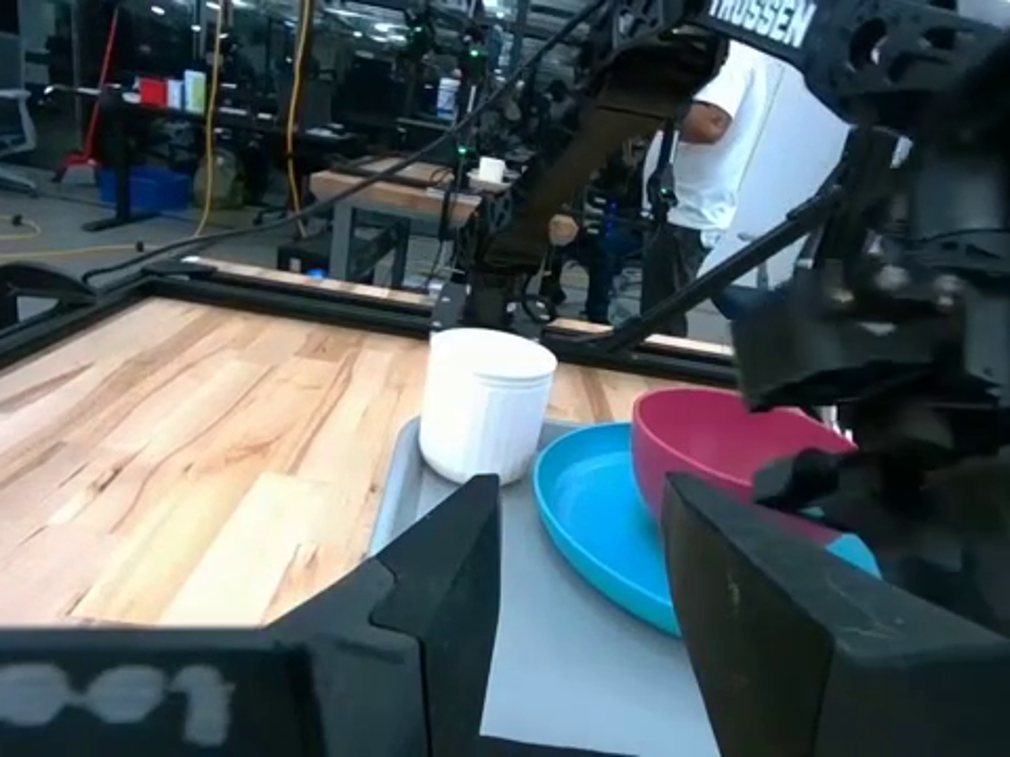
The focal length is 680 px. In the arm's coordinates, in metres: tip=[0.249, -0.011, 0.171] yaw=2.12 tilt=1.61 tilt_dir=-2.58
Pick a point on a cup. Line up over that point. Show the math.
Cup: at (487, 400)
Going straight down, the gripper lands: below the image
Gap right in the image ~ -0.021 m
Gap up in the image ~ 0.312 m
Image right, in the arm's axes = (cos(yaw), sin(yaw)) = (cos(2.12), sin(2.12)) = (-0.522, 0.853)
Image up, in the arm's axes = (-sin(yaw), cos(yaw)) = (-0.853, -0.522)
Move = gap right * image right + gap up * image up = -0.021 * (-0.522, 0.853) + 0.312 * (-0.853, -0.522) = (-0.255, -0.181) m
Target = tip + move = (0.249, -0.011) + (-0.255, -0.181) = (-0.006, -0.192) m
Distance to move = sqrt((-0.255)**2 + (-0.181)**2) = 0.313 m
Lined up to begin with (within 0.02 m)? 0.313 >= 0.02, so no
